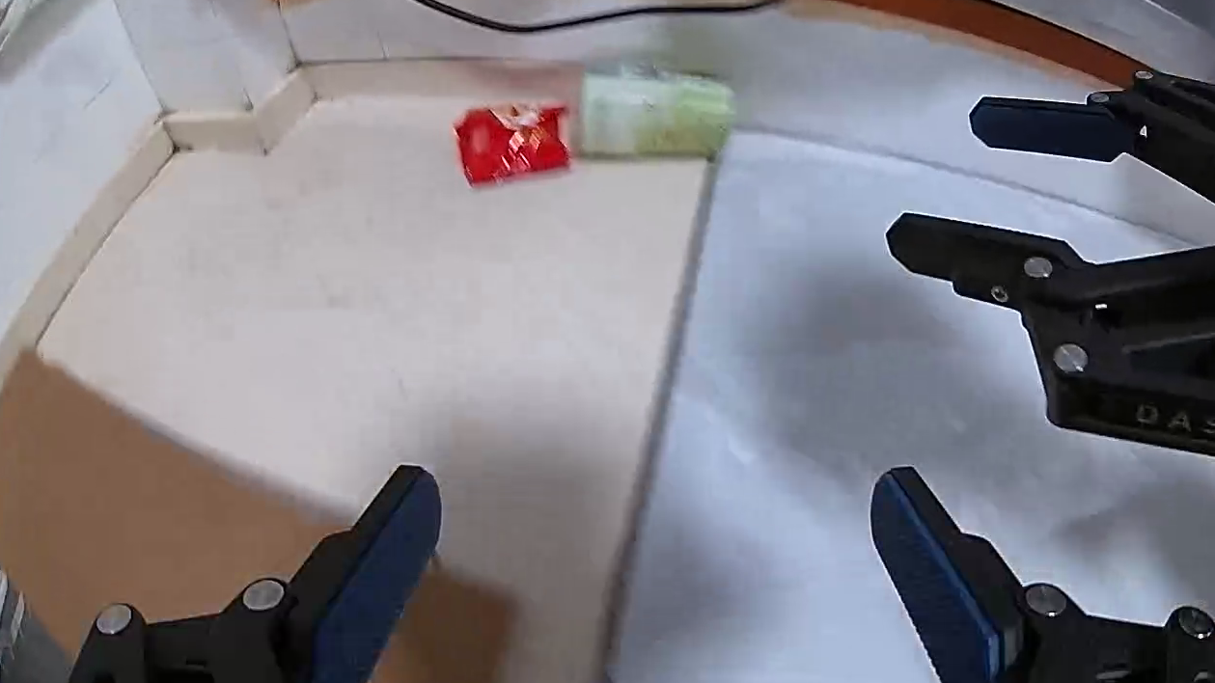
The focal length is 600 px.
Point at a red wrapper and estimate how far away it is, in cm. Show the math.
Location: (510, 142)
Opposite edges: (457, 150), (562, 135)
Size in the image = √((562 − 457)² + (150 − 135)²) = 106 px
Actual size ≈ 7.6 cm
Depth = focal length × actual size / size in the image = 600 × 7.6 / 106 = 43.0 cm
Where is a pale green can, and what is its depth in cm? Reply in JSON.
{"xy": [657, 116], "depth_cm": 37.5}
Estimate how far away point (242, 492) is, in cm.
24.8
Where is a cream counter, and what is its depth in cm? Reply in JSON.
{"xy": [380, 318], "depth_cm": 32.6}
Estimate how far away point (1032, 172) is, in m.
0.403
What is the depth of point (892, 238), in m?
0.155
